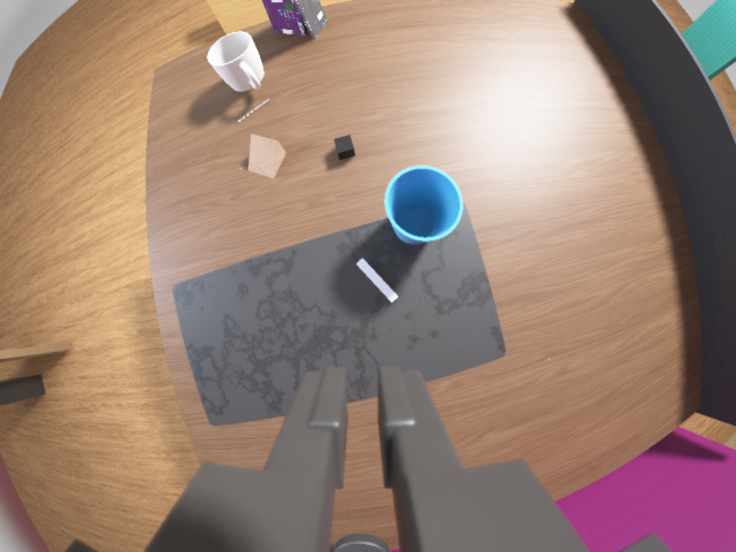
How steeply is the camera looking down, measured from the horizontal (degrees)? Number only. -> 86
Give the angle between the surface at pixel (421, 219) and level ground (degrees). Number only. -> 0
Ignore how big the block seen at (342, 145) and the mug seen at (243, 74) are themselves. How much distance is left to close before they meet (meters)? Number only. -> 0.151
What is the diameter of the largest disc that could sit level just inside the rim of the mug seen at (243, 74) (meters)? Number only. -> 0.069
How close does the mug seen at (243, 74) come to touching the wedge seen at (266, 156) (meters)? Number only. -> 0.085
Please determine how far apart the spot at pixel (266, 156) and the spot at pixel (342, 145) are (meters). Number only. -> 0.106
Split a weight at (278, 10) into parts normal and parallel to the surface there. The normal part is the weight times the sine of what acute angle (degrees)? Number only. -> 0
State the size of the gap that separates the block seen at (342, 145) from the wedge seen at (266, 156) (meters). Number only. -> 0.072
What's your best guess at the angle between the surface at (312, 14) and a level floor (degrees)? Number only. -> 80
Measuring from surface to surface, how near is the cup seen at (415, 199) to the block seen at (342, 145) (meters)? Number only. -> 0.093
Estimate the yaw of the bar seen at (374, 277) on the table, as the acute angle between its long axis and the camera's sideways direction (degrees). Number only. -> 47
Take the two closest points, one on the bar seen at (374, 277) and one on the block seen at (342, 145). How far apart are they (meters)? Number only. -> 0.141
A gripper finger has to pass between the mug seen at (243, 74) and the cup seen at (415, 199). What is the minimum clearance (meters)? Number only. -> 0.268
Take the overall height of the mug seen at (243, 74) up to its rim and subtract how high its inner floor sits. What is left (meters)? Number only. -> 0.073
